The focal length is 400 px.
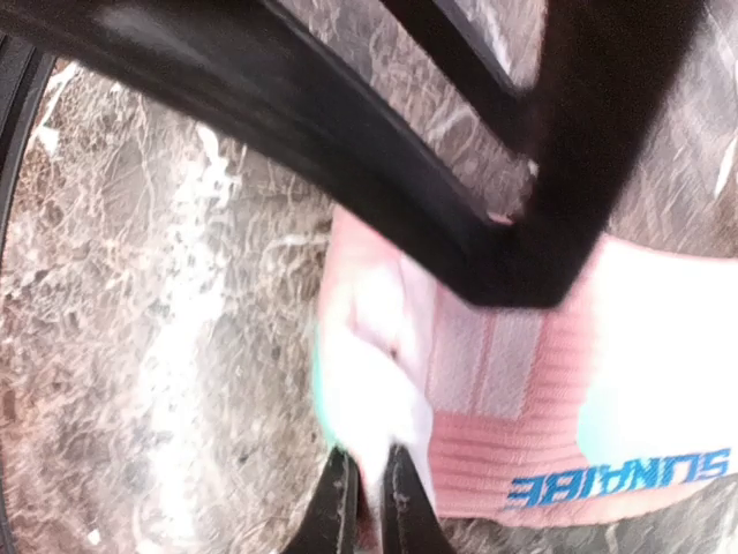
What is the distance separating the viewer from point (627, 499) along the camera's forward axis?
4.24 inches

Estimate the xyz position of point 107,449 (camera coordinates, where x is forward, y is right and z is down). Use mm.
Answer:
(98, -77, 53)

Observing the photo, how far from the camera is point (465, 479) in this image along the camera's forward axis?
0.341ft

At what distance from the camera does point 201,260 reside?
10.2 centimetres

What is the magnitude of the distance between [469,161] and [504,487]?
0.331ft

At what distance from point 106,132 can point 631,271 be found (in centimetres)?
17.2

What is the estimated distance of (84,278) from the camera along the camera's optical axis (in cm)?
9.8

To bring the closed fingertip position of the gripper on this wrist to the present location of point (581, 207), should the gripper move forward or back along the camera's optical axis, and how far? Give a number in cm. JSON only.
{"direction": "back", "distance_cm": 4.3}

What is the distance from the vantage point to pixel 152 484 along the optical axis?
99 millimetres

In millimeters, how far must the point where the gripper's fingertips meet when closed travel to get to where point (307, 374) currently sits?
28

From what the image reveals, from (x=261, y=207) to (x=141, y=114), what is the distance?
0.162 ft

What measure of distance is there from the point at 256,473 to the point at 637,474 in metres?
0.131

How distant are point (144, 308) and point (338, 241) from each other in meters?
0.058

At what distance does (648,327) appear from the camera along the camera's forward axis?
10.8 centimetres

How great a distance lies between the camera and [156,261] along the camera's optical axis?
0.330 feet

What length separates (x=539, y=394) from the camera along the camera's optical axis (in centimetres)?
10.5

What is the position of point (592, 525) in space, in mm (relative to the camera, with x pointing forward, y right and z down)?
(115, 92, 97)

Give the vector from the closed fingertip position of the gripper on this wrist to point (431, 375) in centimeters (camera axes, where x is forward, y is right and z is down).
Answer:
(1.9, 1.8, -0.4)

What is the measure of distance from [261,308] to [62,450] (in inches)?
3.35

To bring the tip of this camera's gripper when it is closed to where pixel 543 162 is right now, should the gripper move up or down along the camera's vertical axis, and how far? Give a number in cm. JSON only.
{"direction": "up", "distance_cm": 4.2}

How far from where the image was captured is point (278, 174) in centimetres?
10.5

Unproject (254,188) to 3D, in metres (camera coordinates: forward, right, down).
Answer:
(0.104, -0.028, -0.024)
